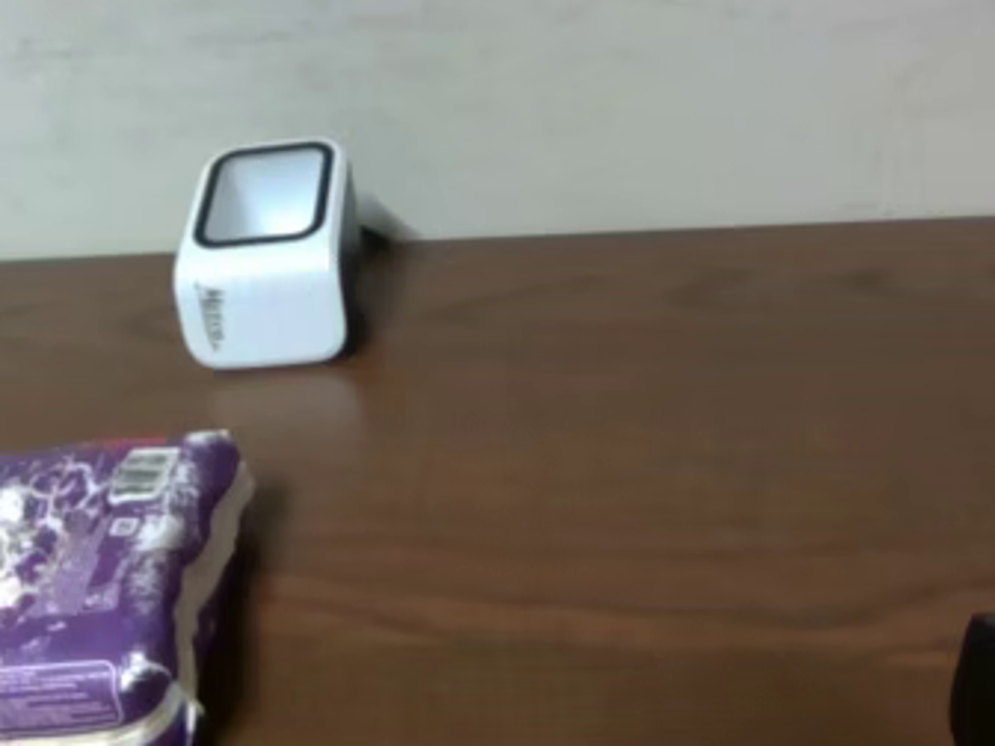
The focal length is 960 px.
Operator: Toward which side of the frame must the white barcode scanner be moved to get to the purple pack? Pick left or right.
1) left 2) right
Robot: 1) left
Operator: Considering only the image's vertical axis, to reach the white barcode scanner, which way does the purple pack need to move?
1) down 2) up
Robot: 2) up
